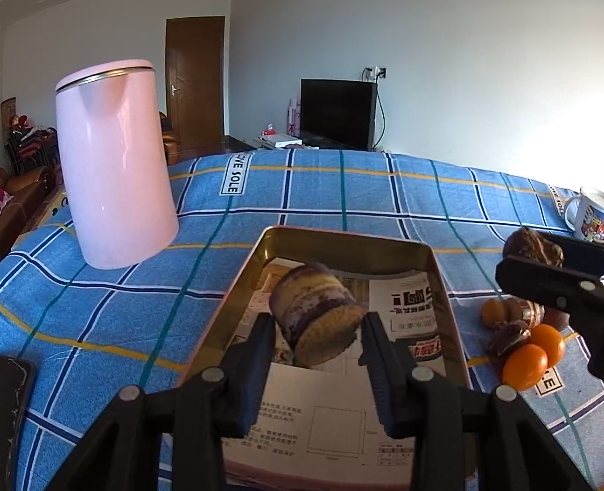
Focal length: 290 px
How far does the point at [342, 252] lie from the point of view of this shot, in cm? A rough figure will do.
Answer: Roughly 26 centimeters.
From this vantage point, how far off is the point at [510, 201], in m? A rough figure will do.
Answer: It's roughly 0.40 meters from the lens.
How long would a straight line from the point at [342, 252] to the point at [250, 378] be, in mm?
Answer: ~189 millimeters
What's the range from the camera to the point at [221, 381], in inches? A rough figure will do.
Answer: Roughly 3 inches.
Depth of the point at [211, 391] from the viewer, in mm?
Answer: It's roughly 70 millimeters from the lens.
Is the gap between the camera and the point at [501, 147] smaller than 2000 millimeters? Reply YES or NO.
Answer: YES
